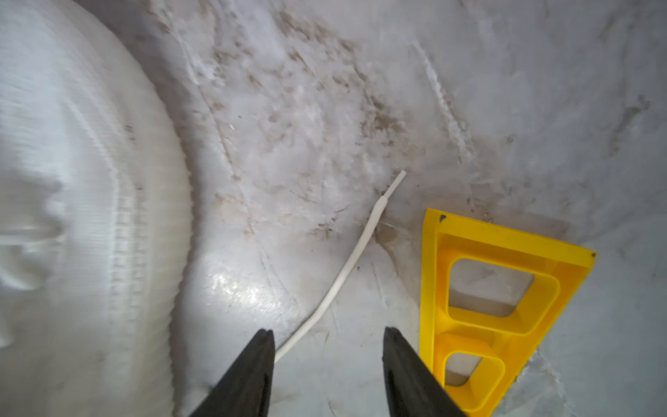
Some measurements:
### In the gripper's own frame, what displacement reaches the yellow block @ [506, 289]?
Right 11.2 cm, down 2.2 cm, forward 4.9 cm

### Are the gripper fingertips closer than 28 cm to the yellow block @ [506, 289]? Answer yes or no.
Yes

